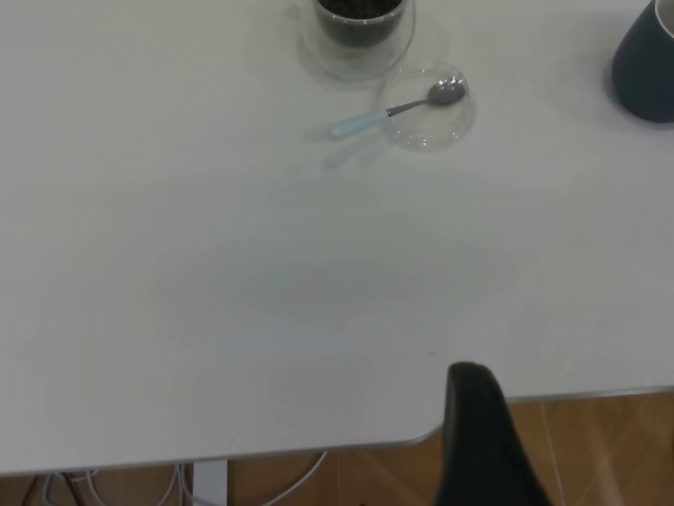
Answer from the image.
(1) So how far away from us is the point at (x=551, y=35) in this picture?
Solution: 61.5 cm
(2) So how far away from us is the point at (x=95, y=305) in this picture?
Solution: 49.9 cm
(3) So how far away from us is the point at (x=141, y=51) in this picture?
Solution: 60.1 cm
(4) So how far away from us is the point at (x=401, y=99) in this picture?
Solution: 58.2 cm
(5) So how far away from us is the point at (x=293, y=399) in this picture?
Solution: 47.1 cm
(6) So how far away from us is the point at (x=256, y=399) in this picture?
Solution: 47.0 cm
